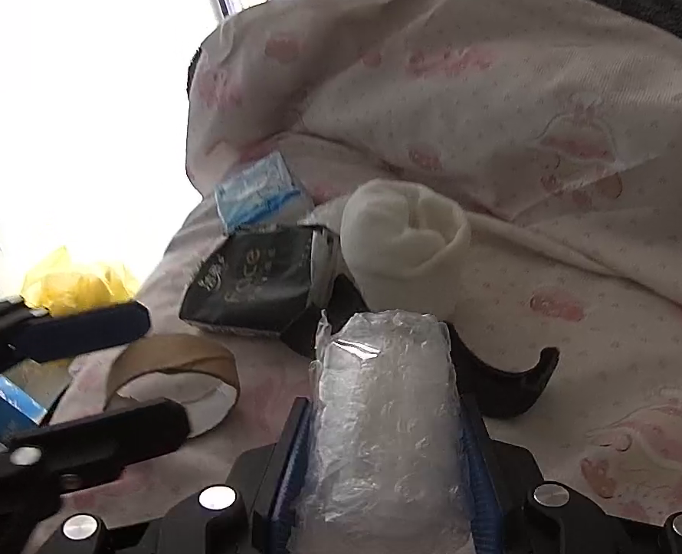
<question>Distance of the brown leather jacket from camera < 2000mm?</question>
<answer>I don't see the brown leather jacket anywhere in the frame.</answer>
<question>What depth would a depth sensor at the camera report for the point at <504, 341>? [mm] Reply in plain English.</question>
<answer>Somewhere near 187mm.</answer>
<question>How far is the point at <290, 318> from the yellow bag @ <79, 278>? [mm] Reply in plain English.</question>
<answer>The distance is about 1021mm.</answer>
